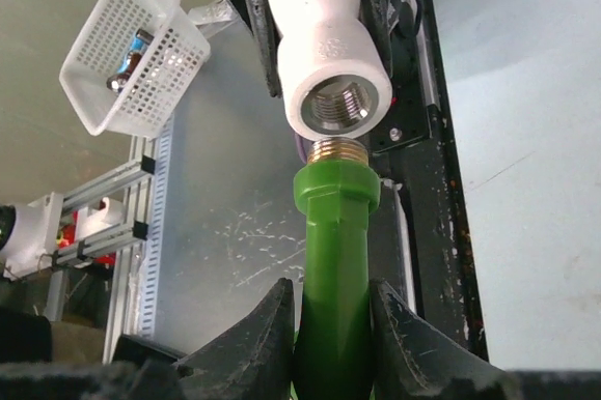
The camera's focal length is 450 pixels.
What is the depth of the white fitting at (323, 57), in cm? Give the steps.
Physical size ≈ 3.4 cm
Edge pixels: (277, 64), (375, 50)
Apparent size = √((375 - 277)² + (64 - 50)²) = 99 px
Distance from the camera = focal length × physical size / apparent size = 450 × 3.4 / 99 = 15.5 cm
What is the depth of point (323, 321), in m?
0.116
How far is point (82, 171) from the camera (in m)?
1.698
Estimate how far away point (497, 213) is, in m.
0.433
